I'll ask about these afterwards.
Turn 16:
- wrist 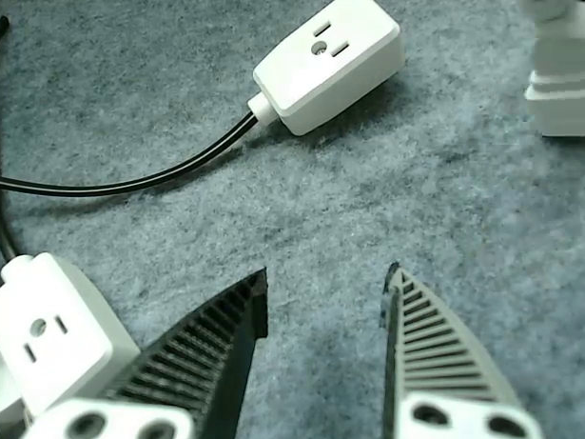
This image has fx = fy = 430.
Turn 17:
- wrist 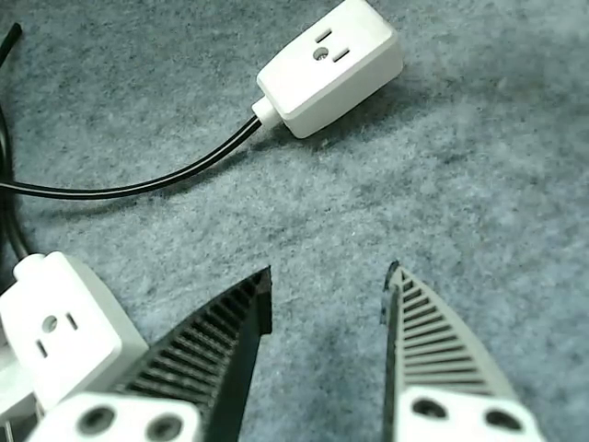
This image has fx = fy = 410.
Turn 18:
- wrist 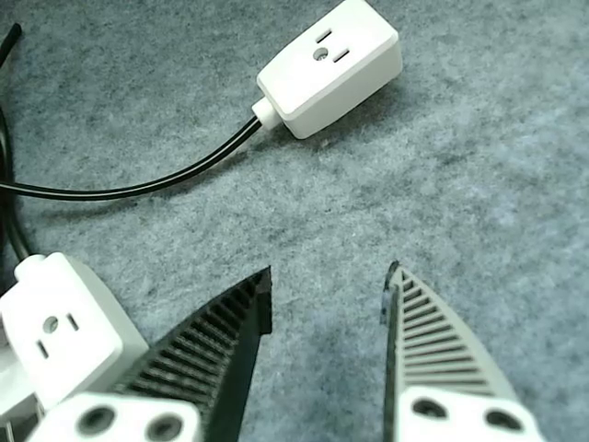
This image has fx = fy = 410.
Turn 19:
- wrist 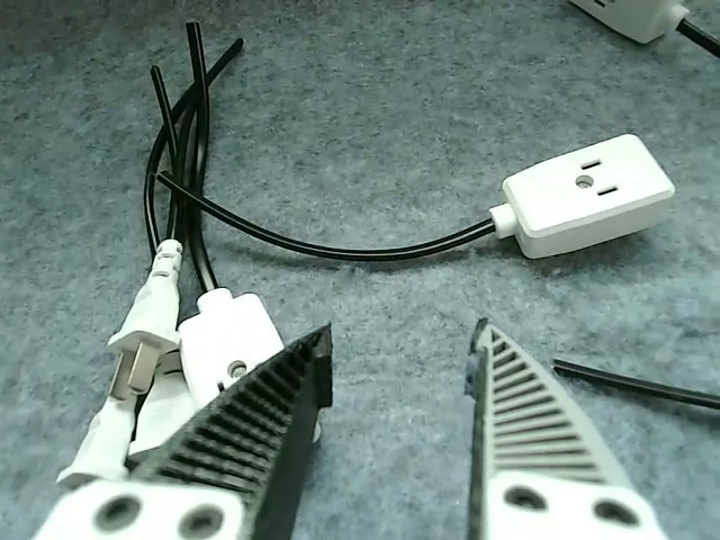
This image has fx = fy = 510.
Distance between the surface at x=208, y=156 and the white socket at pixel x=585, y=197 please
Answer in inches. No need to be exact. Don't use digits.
Six inches.
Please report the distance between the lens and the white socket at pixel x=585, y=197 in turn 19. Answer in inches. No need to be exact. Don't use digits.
Seven inches.
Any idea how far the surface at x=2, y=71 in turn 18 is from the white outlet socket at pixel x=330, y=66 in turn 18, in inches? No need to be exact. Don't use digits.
Seven inches.
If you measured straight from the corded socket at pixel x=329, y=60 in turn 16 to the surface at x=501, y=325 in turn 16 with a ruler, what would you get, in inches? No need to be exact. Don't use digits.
Four inches.
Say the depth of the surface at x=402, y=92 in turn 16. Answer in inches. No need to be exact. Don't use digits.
Six inches.
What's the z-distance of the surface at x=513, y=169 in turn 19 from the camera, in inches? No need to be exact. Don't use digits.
Eight inches.
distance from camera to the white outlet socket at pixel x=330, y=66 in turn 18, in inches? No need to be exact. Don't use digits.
Six inches.
